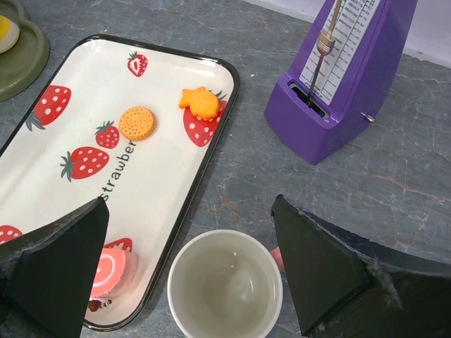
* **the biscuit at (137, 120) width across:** 2 in.
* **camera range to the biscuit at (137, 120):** 15 in.
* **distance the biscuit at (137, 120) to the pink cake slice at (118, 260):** 7 in.
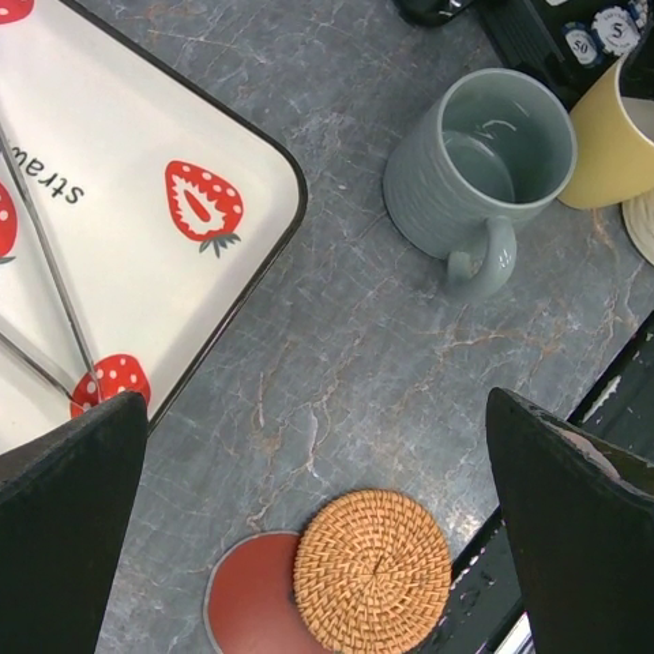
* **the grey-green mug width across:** 3 in.
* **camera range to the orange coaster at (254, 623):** 13 in.
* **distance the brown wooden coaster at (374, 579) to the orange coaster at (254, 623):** 3 in.
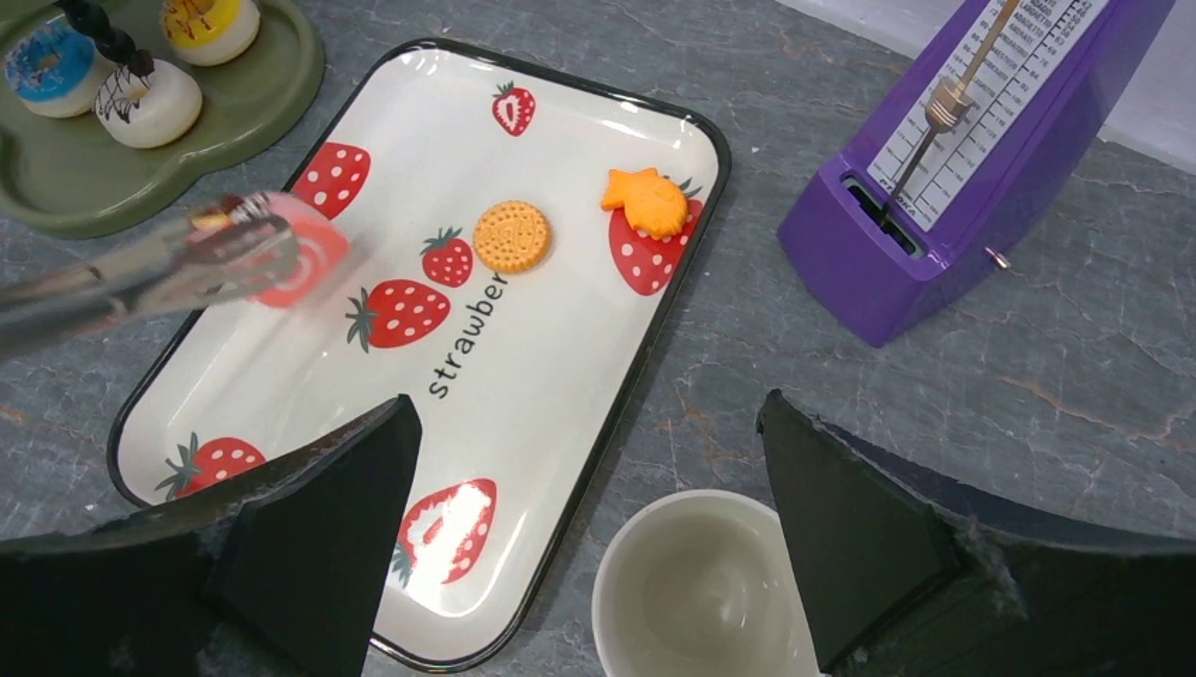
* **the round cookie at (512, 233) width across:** 2 in.
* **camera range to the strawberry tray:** 16 in.
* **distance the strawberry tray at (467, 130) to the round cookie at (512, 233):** 4 in.
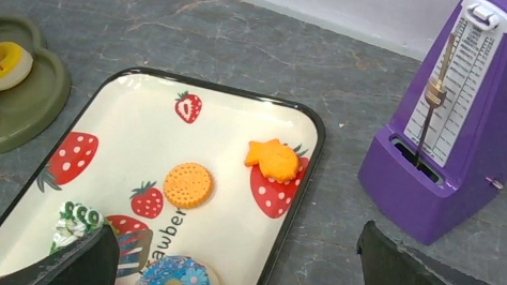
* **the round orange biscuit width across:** 2 in.
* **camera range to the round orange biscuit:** 18 in.
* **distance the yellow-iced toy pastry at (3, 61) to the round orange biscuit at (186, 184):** 12 in.
